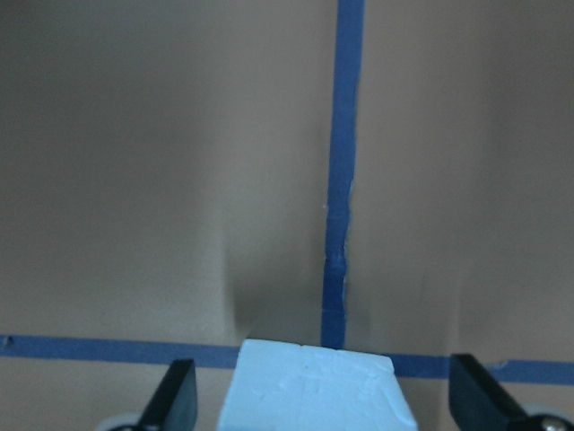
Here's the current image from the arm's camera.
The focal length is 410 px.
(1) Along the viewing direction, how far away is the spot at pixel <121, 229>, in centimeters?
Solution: 17.1 cm.
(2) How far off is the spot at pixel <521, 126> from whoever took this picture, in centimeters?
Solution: 15.8 cm.
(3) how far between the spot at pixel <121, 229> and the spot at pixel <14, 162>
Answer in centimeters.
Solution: 5.2 cm.
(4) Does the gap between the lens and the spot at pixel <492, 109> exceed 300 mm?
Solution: Nope.
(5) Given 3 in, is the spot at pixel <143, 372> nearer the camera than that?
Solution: Nope.
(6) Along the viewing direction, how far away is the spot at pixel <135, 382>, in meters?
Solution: 0.178 m.
